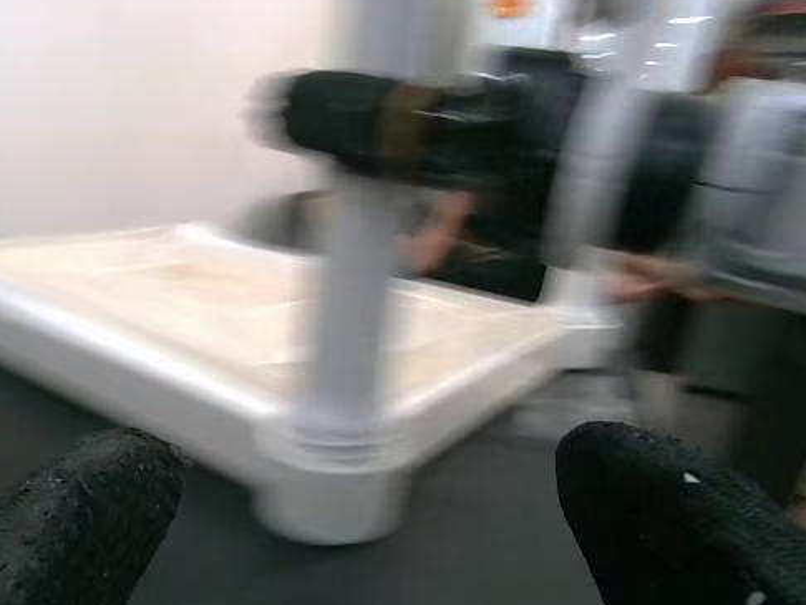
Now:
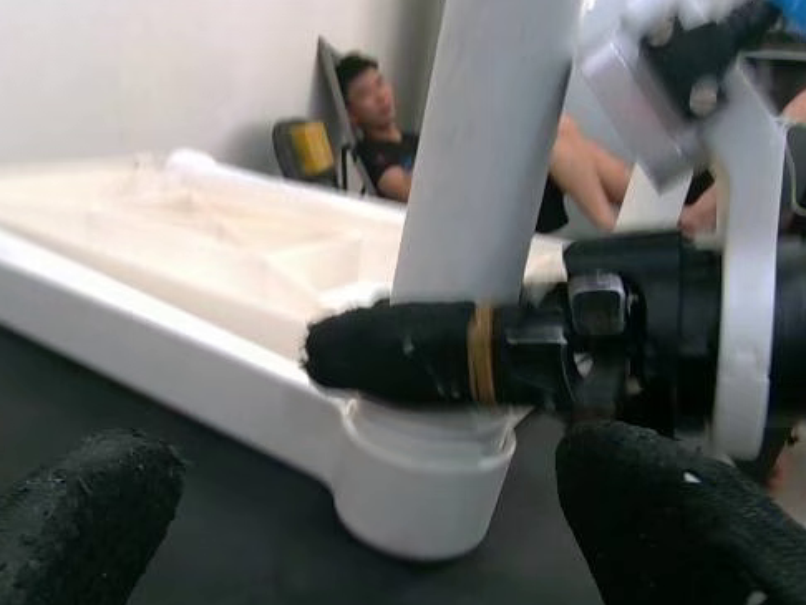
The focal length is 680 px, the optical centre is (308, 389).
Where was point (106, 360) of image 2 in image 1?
[109, 401]
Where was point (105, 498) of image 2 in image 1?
on the gripper
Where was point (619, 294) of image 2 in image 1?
moved
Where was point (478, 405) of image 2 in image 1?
moved
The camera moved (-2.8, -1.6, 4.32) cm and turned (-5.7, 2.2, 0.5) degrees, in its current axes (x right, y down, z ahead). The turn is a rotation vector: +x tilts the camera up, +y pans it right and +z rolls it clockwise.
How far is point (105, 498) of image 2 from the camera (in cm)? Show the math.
In image 1: it moves with the camera, so can't triangulate
Depth by eye: about 8.0 cm
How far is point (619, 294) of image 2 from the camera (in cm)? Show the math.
In image 1: it moved, so can't triangulate
Depth by eye: about 17.6 cm
